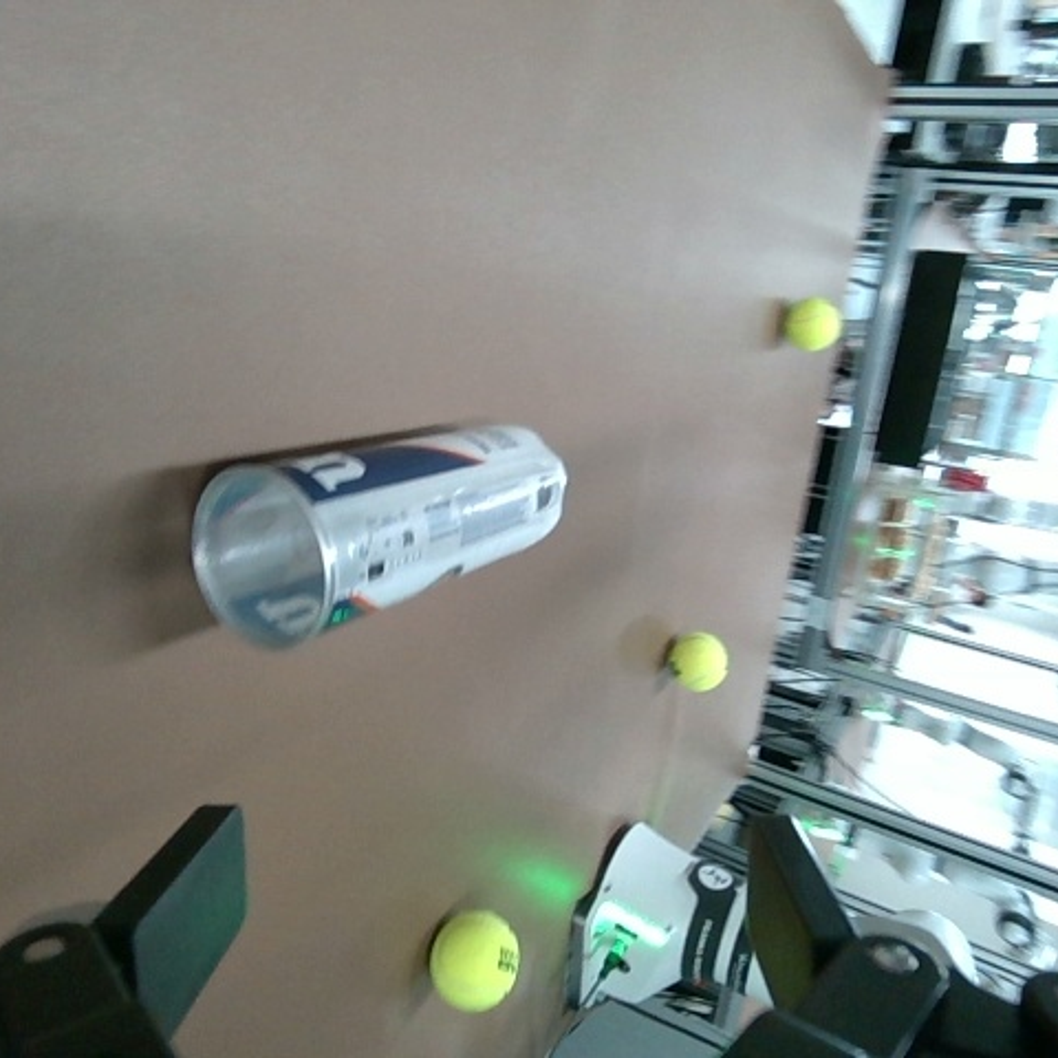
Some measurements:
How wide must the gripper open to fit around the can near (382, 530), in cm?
7.5 cm

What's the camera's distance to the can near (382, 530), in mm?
363 mm

